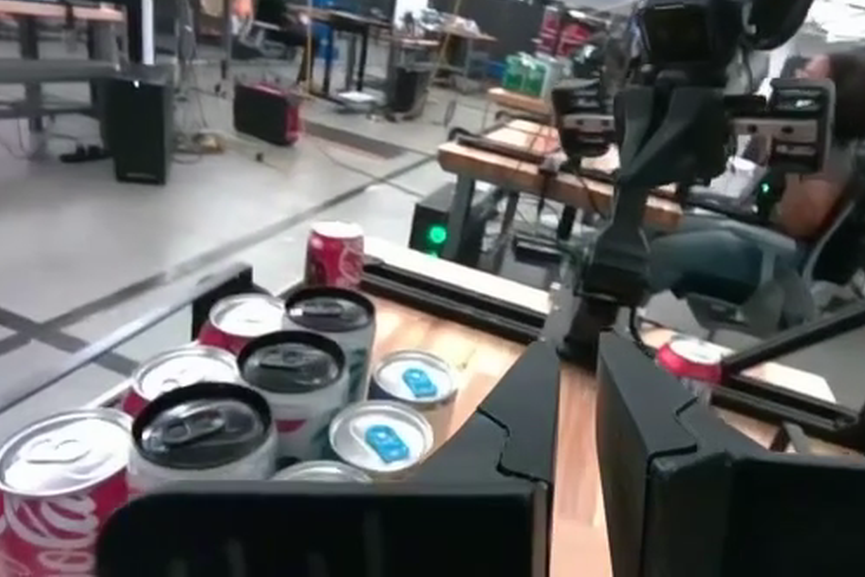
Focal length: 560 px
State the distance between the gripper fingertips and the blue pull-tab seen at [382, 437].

approximately 199 mm

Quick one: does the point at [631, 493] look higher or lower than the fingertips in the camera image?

lower

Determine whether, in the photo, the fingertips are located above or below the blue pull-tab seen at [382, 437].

above

